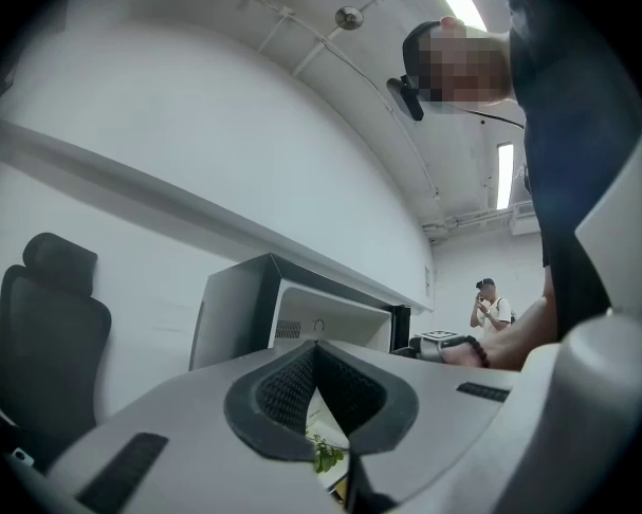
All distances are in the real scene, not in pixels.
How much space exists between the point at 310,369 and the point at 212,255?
688 millimetres

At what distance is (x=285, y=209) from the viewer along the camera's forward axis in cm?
77.6

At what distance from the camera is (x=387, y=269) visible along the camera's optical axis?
1.448m

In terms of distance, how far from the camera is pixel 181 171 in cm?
45.5

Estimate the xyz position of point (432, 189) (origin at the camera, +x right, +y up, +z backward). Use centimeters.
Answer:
(162.6, 99.1, -198.9)

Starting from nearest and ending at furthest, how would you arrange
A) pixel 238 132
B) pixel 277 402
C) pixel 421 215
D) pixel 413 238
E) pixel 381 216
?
1. pixel 277 402
2. pixel 238 132
3. pixel 381 216
4. pixel 413 238
5. pixel 421 215

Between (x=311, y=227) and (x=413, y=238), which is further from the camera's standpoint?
(x=413, y=238)

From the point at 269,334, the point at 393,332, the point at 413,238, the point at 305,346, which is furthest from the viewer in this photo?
the point at 413,238

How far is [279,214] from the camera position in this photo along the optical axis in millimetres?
751

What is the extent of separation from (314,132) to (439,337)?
1398 millimetres

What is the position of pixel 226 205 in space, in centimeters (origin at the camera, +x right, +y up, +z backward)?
(-38.1, 21.1, -57.7)

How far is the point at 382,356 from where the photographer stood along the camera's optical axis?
79 millimetres

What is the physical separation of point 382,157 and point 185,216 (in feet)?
7.153

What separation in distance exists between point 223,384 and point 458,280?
371.7cm

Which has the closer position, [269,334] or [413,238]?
[269,334]

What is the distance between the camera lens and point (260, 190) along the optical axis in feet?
2.289

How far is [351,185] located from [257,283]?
51.64 inches

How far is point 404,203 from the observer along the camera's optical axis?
2.248m

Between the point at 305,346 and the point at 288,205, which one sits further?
the point at 288,205

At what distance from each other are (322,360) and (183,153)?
828mm

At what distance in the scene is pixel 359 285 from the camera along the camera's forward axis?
49.73 inches

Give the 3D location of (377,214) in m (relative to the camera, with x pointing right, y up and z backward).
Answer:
(0.543, 0.417, -1.482)

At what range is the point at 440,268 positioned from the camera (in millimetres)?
2861
